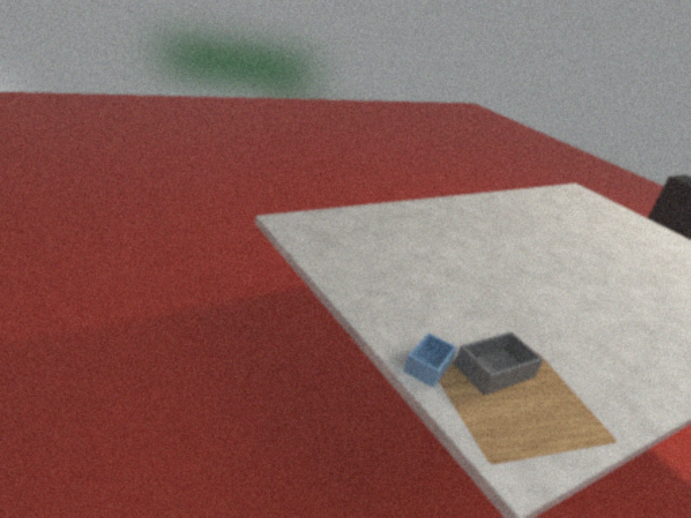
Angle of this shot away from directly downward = 60 deg
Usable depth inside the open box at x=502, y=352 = 4.7 centimeters
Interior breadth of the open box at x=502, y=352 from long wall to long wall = 8.4 centimeters
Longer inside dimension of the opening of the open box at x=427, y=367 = 9.2 centimeters
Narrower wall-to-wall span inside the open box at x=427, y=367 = 5.9 centimeters
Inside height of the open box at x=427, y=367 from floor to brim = 4.0 centimeters
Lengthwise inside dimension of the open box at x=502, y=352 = 14.2 centimeters
